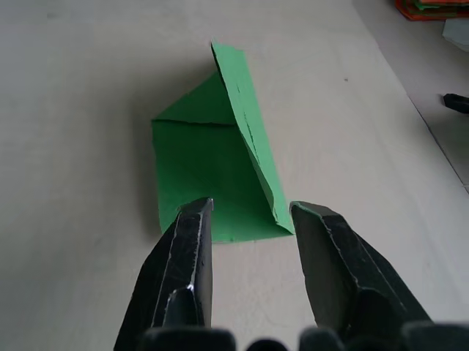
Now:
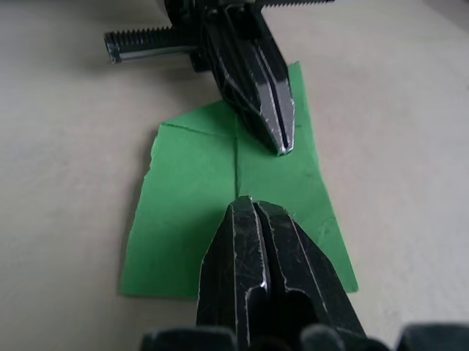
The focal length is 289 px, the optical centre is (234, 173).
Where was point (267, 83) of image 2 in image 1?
moved
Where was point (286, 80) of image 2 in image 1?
moved
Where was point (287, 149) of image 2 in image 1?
moved
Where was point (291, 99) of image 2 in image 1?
moved
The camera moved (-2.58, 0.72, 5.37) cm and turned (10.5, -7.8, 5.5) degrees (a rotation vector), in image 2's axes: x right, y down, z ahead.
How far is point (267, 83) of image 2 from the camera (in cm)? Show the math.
Same point in image 1: it moved, so can't triangulate
Depth ≈ 12.2 cm
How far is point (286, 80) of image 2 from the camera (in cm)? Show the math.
Same point in image 1: it moved, so can't triangulate
Depth ≈ 12.5 cm
